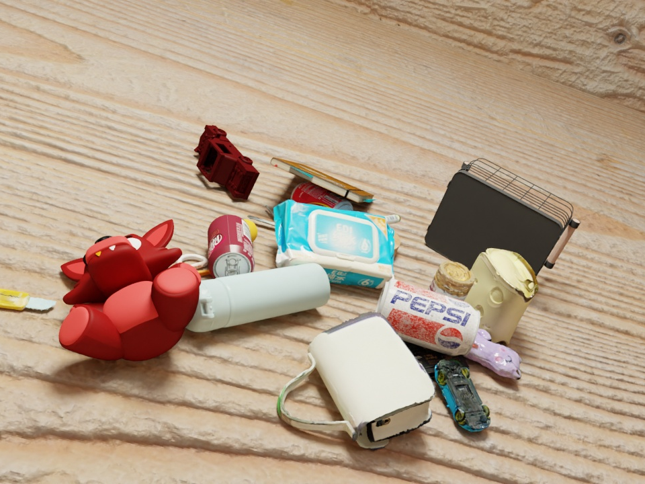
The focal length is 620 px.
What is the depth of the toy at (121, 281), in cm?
73.2
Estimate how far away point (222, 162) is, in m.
1.067
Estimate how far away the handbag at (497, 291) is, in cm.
96.8
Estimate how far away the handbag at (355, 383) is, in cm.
74.7
